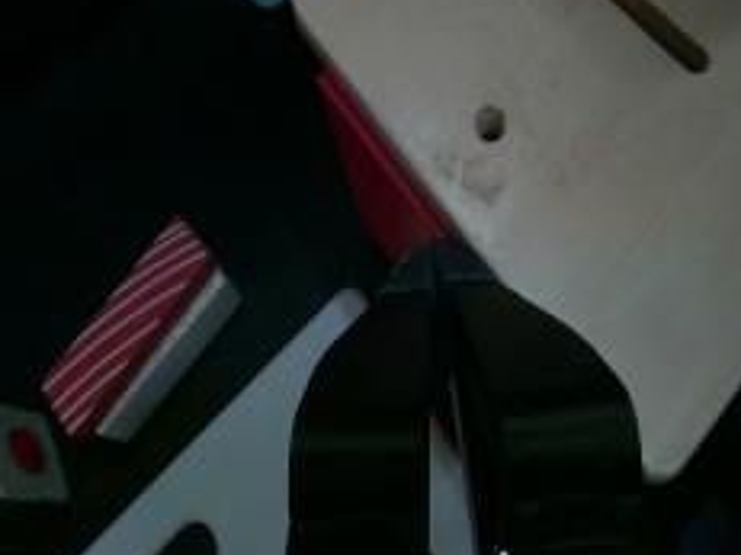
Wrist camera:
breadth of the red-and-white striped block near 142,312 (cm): 2.7
